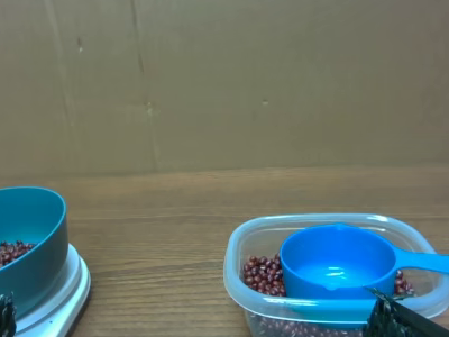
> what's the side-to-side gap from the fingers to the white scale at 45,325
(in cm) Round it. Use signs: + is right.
-13
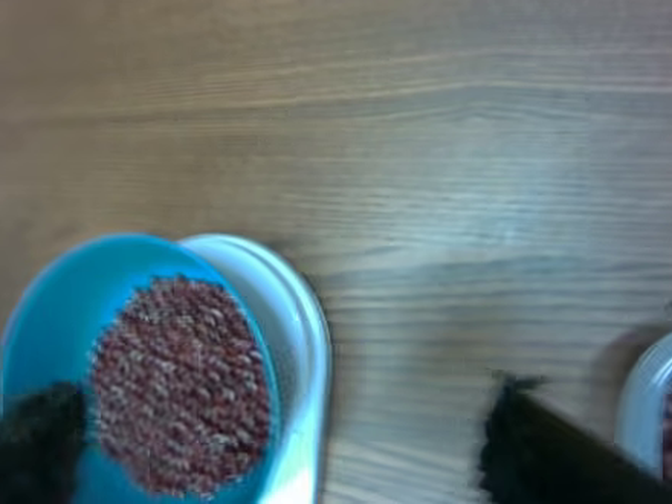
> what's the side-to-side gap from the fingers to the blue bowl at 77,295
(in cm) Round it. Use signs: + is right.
-13
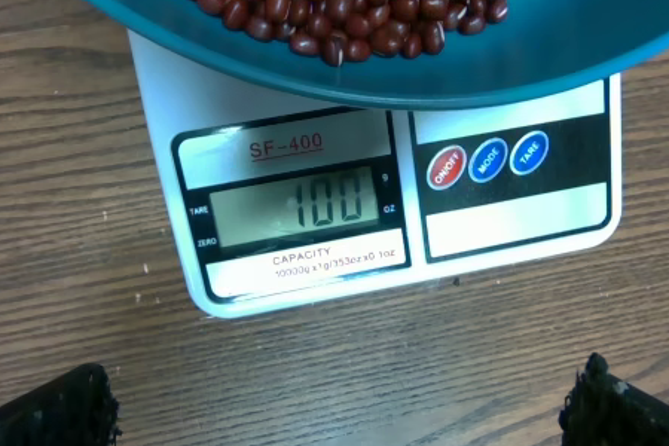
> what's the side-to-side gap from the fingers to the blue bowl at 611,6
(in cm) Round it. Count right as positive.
+6
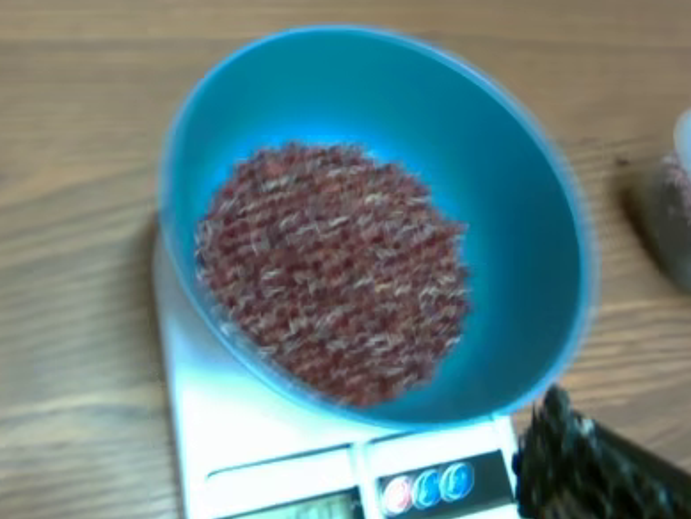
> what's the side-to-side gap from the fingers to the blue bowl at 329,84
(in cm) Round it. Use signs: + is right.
+3
